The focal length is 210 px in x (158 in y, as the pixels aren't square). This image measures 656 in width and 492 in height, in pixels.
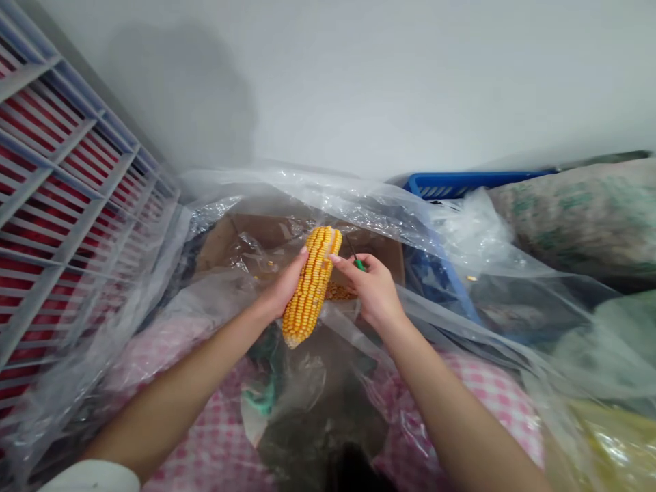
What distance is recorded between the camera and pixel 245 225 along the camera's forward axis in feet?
1.822

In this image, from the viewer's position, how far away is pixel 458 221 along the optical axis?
0.466 metres

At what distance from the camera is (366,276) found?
0.849 ft

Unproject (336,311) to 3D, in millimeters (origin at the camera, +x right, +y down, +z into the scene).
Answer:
(14, 166, 415)

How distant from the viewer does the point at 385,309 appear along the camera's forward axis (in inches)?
9.29

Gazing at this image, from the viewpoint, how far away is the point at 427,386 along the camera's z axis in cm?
21.2

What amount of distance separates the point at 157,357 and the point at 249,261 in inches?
10.78

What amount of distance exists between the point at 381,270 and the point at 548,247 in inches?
14.20

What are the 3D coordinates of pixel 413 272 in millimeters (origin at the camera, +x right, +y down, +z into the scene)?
(157, 67, 425)

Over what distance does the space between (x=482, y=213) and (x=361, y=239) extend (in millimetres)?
247

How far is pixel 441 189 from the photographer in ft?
1.894

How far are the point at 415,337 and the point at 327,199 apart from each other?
0.259m

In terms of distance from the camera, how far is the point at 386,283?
0.259 m

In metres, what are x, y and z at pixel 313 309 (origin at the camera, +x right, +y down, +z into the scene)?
(-0.019, 0.103, 0.261)

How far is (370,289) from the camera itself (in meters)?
0.247

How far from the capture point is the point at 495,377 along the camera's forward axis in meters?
0.254
